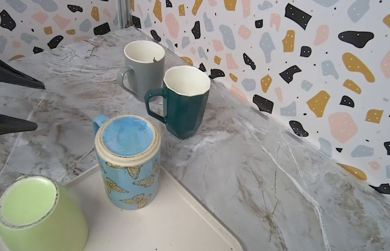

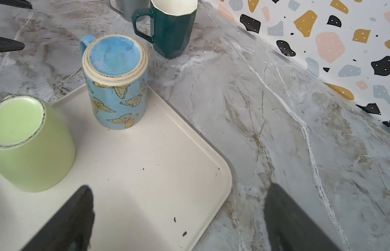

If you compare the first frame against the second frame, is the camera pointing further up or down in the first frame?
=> up
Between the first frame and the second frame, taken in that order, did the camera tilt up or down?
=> down
